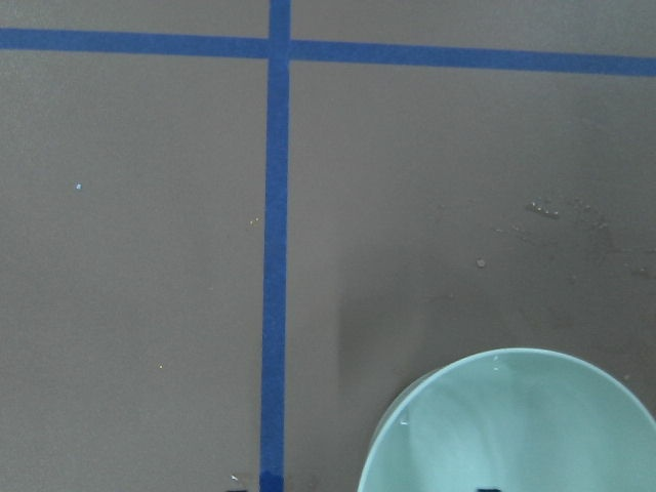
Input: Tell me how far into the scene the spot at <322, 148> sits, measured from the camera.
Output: 22.3 cm
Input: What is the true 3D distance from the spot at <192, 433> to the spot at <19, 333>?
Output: 8.6 cm
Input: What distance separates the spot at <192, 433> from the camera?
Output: 20.8 cm
